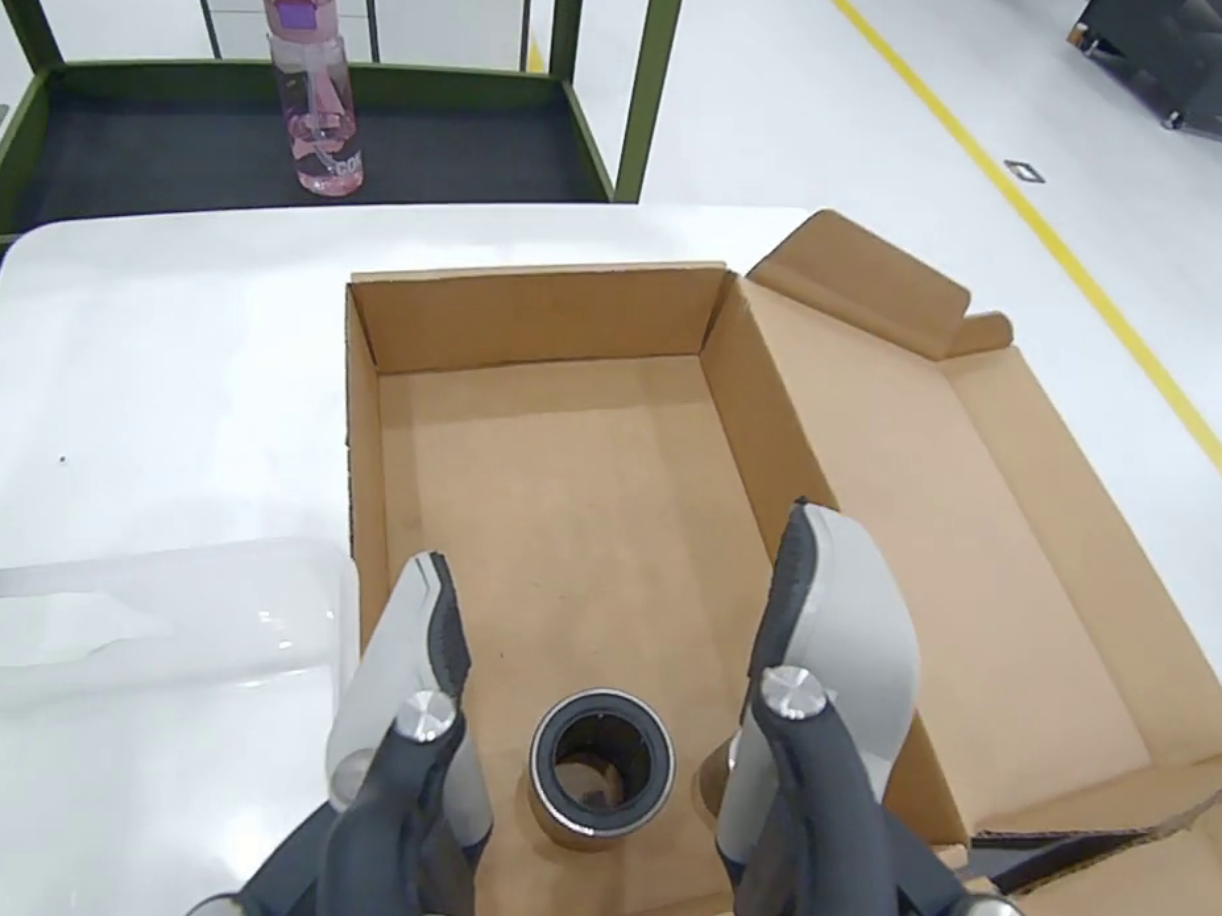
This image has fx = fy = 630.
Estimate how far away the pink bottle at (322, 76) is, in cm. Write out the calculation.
Actual size ≈ 7.6 cm
Edge pixels: (278, 85), (350, 72)
Apparent size = √((350 − 278)² + (85 − 72)²) = 73 px
Depth = focal length × actual size ÷ apparent size = 630 × 7.6 ÷ 73 = 65.6 cm
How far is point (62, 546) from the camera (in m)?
0.306
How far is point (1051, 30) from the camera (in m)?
2.834
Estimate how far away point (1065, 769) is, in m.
0.286
